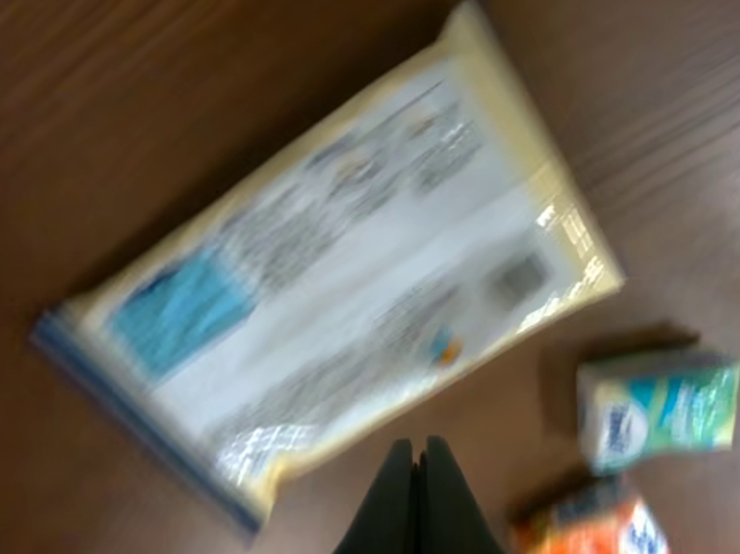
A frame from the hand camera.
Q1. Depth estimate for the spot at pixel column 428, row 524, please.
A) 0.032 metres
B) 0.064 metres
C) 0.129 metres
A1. B

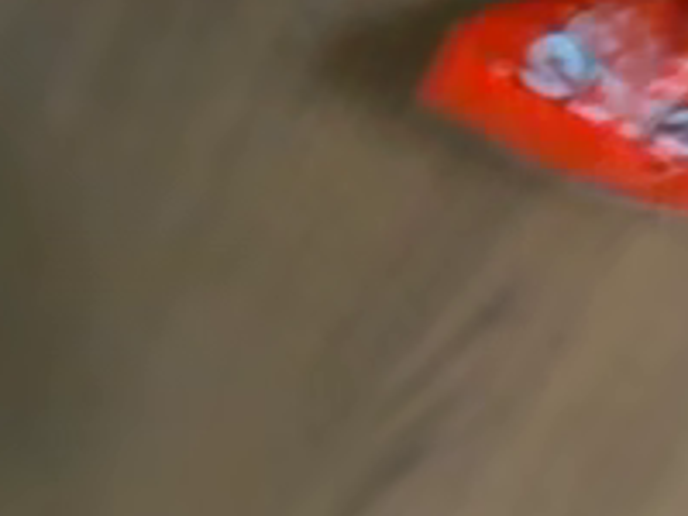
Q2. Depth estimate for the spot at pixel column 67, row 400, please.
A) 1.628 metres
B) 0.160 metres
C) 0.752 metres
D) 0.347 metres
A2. D

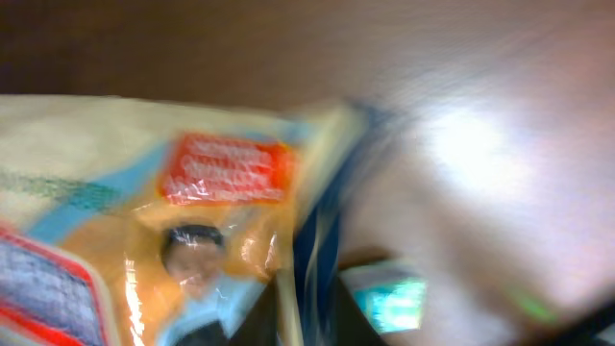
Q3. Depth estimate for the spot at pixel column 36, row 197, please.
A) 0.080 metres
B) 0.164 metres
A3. B

